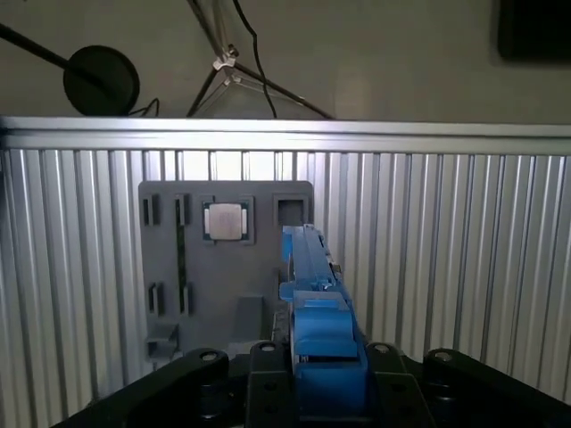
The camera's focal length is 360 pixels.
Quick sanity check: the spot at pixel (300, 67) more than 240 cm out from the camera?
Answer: no
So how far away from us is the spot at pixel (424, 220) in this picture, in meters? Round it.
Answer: Looks like 0.45 m.
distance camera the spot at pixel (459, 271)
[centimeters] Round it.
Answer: Depth: 46 cm.
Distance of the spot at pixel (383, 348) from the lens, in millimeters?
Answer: The spot at pixel (383, 348) sits about 117 mm away.
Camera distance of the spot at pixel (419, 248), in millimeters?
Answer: Around 452 mm.
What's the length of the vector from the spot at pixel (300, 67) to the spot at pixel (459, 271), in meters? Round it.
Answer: Approximately 0.96 m.
